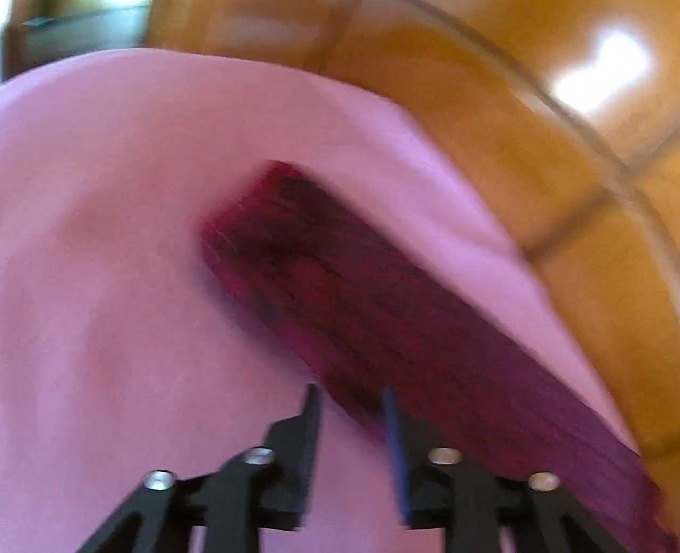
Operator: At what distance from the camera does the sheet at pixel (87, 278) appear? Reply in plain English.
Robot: The camera sees the sheet at pixel (87, 278) at a depth of 11.6 cm.
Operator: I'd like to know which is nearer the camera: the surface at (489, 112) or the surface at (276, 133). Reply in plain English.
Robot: Comparing the surface at (489, 112) and the surface at (276, 133), the smaller distance from the camera belongs to the surface at (276, 133).
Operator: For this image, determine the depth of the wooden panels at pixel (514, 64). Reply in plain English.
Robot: Seen from the camera, the wooden panels at pixel (514, 64) lie at a depth of 27.1 cm.
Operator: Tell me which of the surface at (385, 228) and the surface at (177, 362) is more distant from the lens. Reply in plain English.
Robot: Of the surface at (385, 228) and the surface at (177, 362), the more remote from the camera is the surface at (385, 228).
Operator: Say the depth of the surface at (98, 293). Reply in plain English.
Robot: In camera coordinates, the surface at (98, 293) has a depth of 11.6 cm.
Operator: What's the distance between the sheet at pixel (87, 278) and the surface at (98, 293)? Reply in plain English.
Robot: Measured point to point, the sheet at pixel (87, 278) and the surface at (98, 293) are 1.1 cm apart.
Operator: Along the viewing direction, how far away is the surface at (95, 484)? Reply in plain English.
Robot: The camera depth at the surface at (95, 484) is 7.7 cm.
